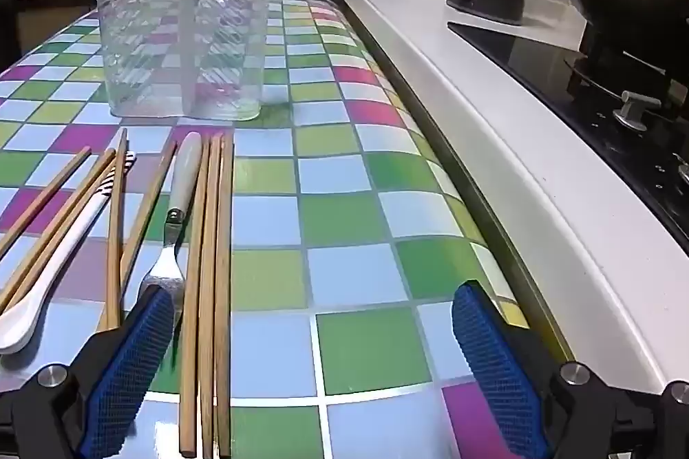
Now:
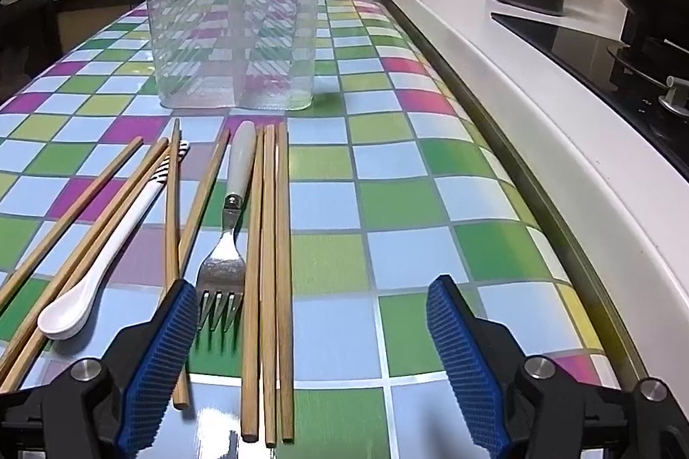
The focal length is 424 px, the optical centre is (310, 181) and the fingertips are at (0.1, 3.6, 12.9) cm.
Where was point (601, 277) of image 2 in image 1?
[544, 295]
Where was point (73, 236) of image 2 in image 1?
[21, 249]
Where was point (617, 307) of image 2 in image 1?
[559, 324]
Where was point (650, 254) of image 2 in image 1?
[592, 272]
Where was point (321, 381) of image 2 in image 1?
[257, 398]
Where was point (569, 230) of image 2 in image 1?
[514, 247]
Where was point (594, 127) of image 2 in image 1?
[544, 143]
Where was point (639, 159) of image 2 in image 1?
[589, 175]
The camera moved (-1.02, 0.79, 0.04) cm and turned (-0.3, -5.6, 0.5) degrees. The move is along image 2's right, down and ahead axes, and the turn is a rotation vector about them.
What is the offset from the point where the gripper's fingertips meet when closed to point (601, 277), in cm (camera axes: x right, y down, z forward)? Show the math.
In image 1: (544, 295)
Lens distortion: too large to triangulate
Depth ≈ 18.2 cm
Right of the camera ≈ 15.5 cm
Down from the camera ≈ 5.1 cm
From the fingertips = (right, down, depth) − fingertips = (15.5, 5.1, 18.2) − (0.1, 3.6, 12.9) = (15.4, 1.5, 5.3) cm
If I closed now, would that point be between the fingertips? no
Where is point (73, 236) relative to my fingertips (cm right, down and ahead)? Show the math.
In image 1: (21, 249)
Lens distortion: too large to triangulate
Depth ≈ 22.6 cm
Right of the camera ≈ -14.3 cm
Down from the camera ≈ 3.3 cm
From the fingertips = (right, down, depth) − fingertips = (-14.3, 3.3, 22.6) − (0.1, 3.6, 12.9) = (-14.4, -0.3, 9.7) cm
If I closed now, would that point be between the fingertips? no
